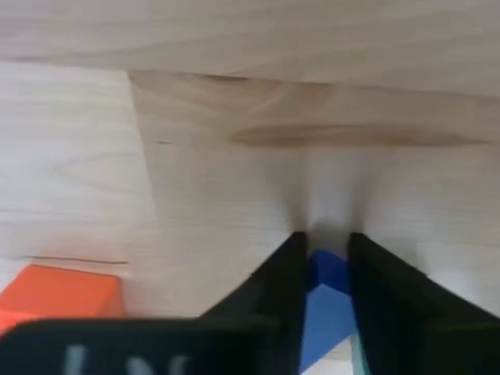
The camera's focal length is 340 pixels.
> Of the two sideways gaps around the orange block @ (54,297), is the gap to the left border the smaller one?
Yes.
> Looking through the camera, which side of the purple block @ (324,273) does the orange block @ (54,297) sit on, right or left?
Left.
